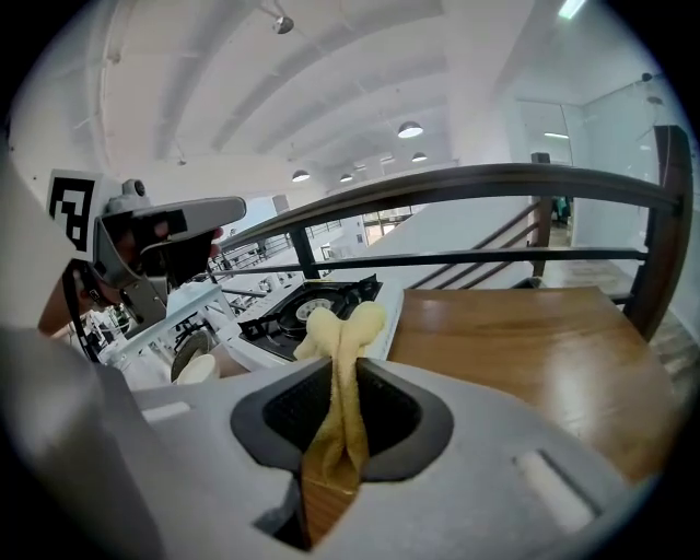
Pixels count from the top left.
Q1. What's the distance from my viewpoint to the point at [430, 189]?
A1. Roughly 36.0 centimeters.

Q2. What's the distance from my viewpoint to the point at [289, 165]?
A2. Roughly 512.6 centimeters.

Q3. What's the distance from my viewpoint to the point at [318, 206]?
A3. Roughly 51.7 centimeters.

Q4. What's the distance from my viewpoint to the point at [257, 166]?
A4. Roughly 432.4 centimeters.

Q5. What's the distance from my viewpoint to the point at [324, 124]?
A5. Roughly 352.8 centimeters.

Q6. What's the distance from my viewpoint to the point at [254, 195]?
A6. Roughly 463.8 centimeters.

